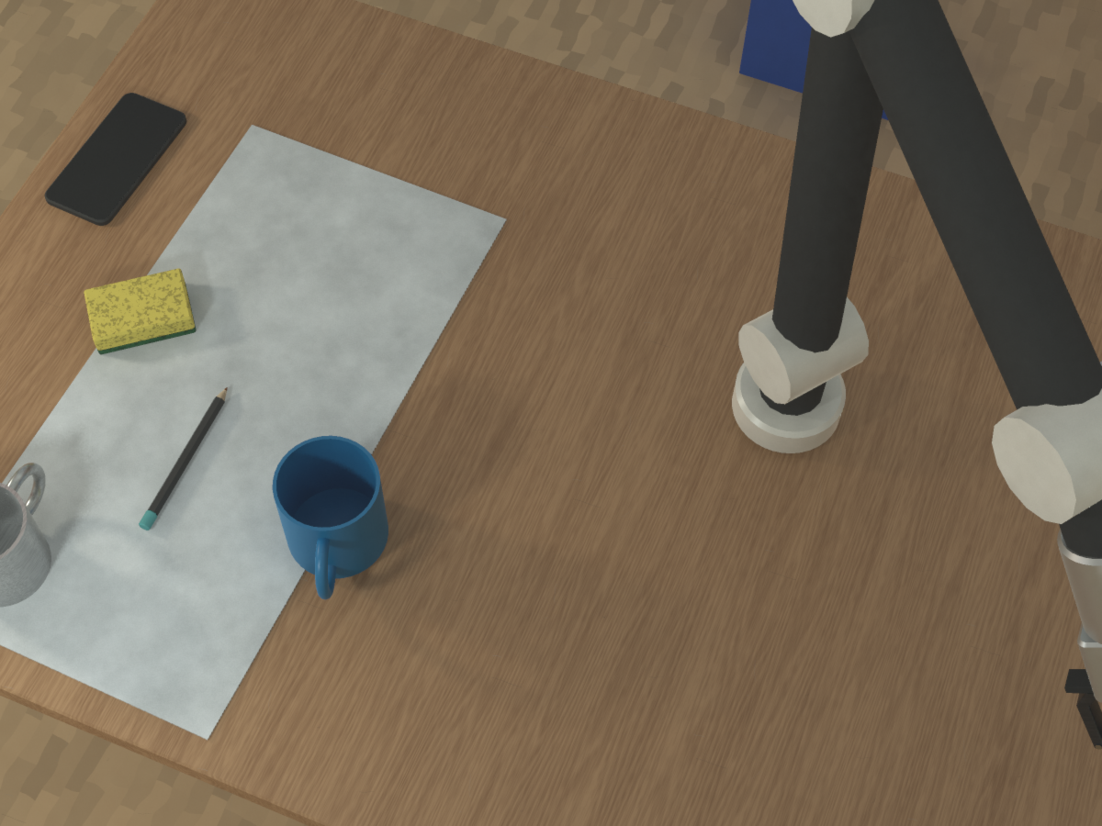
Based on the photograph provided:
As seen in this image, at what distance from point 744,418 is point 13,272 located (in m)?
0.681

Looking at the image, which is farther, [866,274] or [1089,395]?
[866,274]

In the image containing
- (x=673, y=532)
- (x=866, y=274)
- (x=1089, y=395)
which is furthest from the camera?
(x=866, y=274)

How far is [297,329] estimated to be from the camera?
58.15 inches

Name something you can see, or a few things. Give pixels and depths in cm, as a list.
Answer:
- sponge (140, 311): 145.4 cm

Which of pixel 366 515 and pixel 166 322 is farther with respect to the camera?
pixel 166 322

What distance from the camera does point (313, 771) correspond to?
127.6cm

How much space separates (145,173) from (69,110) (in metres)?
1.227

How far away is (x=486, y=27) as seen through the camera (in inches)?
109.76

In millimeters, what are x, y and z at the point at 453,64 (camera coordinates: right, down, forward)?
(-98, -348, 1639)

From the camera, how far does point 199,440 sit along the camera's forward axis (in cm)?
141.1

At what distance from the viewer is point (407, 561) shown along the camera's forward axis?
1.367m

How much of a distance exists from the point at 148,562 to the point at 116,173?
0.409 metres

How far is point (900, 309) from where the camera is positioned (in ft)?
4.916

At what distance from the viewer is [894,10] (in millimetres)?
988

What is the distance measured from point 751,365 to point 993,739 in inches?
14.00

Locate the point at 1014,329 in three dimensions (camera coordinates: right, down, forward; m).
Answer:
(0.278, -0.050, 0.984)

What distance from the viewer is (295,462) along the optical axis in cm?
132.6
